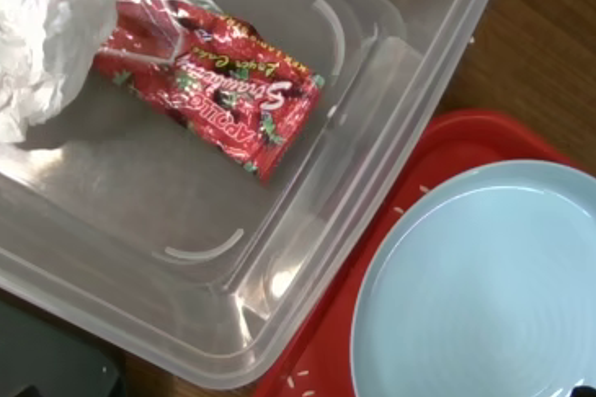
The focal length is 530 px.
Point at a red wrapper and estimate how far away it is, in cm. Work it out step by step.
Pixel: (195, 61)
Opposite edges: (119, 12), (298, 130)
Apparent span = sqrt((298 - 119)**2 + (130 - 12)**2) = 214 px
Actual span ~ 9.2 cm
Depth = focal length * actual span / apparent span = 530 * 9.2 / 214 = 22.8 cm
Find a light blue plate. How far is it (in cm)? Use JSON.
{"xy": [513, 307], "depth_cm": 29.4}
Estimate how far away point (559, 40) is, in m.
0.294
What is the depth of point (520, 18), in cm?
28.9
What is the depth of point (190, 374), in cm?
16.2
